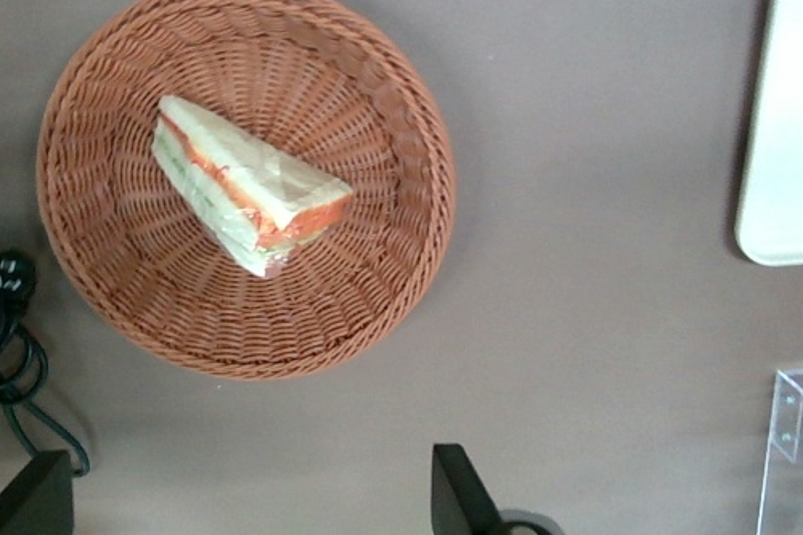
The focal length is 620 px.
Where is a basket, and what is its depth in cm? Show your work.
Location: (275, 57)
Endpoints: (39, 179), (453, 179)
Apparent size = 453 - 39 = 414 px
Actual size ≈ 28.8 cm
Depth = focal length × actual size / apparent size = 620 × 28.8 / 414 = 43.1 cm
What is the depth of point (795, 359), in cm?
53.8
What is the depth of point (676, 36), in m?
0.452
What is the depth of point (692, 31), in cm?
45.1
